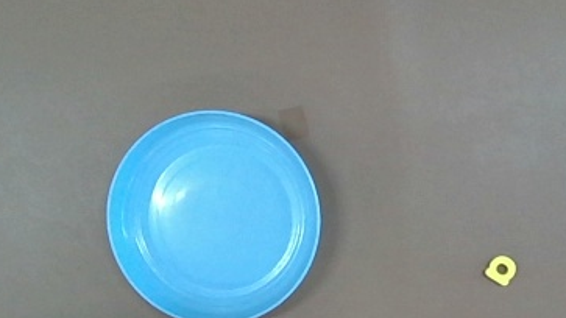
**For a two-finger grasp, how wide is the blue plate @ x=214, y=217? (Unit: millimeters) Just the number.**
199

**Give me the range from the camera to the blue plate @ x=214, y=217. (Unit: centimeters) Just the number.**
57.5

